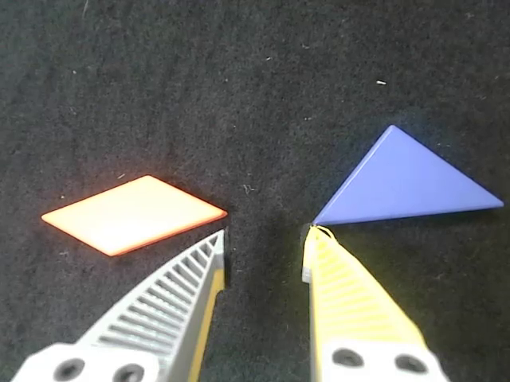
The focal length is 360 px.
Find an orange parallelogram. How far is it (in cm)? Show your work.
Location: (131, 213)
Edges: (123, 184), (145, 245)
Apparent span = √((145 - 123)² + (245 - 184)²) = 65 px
True span ≈ 2.8 cm
Depth = focal length · true span / apparent span = 360 · 2.8 / 65 = 15.5 cm
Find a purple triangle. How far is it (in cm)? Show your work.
Location: (406, 186)
Edges: (399, 129), (408, 217)
Apparent span = √((408 - 399)² + (217 - 129)²) = 88 px
True span ≈ 3.2 cm
Depth = focal length · true span / apparent span = 360 · 3.2 / 88 = 13.1 cm
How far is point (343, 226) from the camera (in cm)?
14.3
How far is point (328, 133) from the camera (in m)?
0.148
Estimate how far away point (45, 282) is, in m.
0.165
